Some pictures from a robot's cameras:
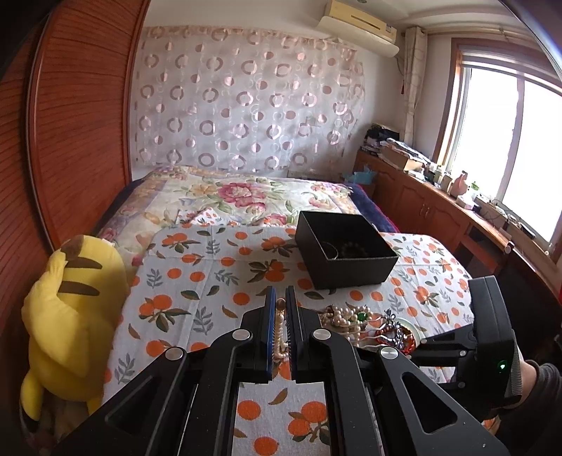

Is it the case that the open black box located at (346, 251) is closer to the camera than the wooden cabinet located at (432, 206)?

yep

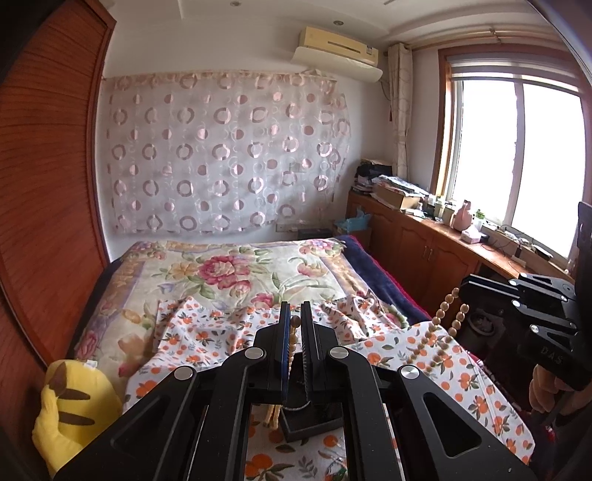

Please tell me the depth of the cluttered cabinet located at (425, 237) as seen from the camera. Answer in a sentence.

The camera sees the cluttered cabinet located at (425, 237) at a depth of 143.5 cm.

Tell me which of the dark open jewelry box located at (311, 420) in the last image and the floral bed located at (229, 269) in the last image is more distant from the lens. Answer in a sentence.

Comparing the floral bed located at (229, 269) in the last image and the dark open jewelry box located at (311, 420) in the last image, the more distant object is the floral bed.

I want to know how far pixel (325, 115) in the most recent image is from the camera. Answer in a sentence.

As far as I can tell, pixel (325, 115) in the most recent image is 184.1 cm from the camera.

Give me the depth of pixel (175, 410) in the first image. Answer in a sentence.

From where the picture was taken, pixel (175, 410) in the first image is about 4.4 cm away.

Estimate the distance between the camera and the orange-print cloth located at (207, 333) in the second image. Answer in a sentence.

The distance from the camera to the orange-print cloth located at (207, 333) in the second image is 71.0 cm.

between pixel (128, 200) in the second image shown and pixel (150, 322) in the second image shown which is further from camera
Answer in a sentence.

Of the two, pixel (128, 200) in the second image shown and pixel (150, 322) in the second image shown, the farther is pixel (128, 200) in the second image shown.

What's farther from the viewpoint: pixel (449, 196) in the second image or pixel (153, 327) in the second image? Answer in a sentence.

Ranking pixel (449, 196) in the second image and pixel (153, 327) in the second image by depth, the farther comes out as pixel (449, 196) in the second image.

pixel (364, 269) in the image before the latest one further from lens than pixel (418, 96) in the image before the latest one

nope

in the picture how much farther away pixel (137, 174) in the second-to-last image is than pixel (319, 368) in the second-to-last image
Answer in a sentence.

With pixel (319, 368) in the second-to-last image set to zero depth, pixel (137, 174) in the second-to-last image sits at 172.7 cm.

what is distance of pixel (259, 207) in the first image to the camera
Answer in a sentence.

The camera's distance to pixel (259, 207) in the first image comes out to 106.0 cm.

